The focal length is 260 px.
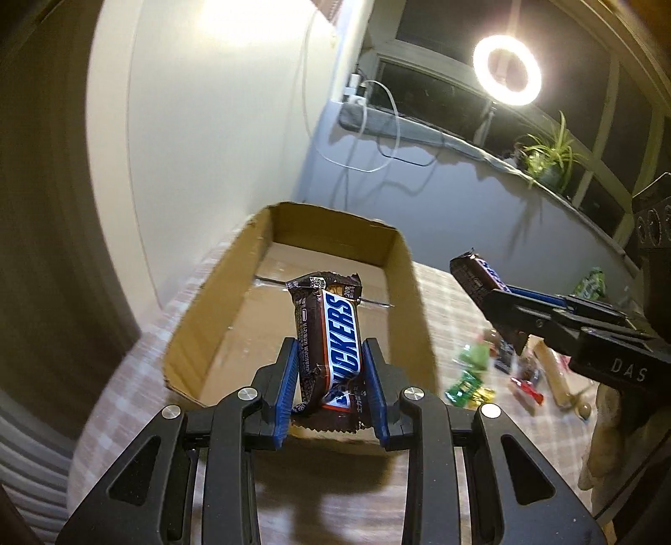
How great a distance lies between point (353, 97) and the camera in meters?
0.631

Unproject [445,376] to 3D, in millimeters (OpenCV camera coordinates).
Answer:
(110, 95, 220)

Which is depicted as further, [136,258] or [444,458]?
[136,258]

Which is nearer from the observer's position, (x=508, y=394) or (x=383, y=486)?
(x=383, y=486)

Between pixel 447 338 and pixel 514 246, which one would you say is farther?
pixel 514 246

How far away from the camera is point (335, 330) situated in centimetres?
10.9

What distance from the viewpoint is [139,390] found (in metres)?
0.145

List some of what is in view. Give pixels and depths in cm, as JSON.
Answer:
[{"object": "open cardboard box", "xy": [402, 301], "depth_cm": 23.8}]

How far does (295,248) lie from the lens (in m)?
0.316

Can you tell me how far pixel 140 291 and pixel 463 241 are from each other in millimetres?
787

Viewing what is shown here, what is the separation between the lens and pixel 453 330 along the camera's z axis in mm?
270

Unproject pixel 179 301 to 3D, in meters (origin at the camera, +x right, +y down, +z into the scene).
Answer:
(-0.151, 0.023, 0.225)

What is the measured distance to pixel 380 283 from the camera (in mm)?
297

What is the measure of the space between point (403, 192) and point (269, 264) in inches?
20.55

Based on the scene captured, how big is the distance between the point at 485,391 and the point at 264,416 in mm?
230

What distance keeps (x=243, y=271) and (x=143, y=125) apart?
158 millimetres

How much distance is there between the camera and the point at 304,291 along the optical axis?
121 millimetres

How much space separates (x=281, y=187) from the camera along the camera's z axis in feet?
1.603
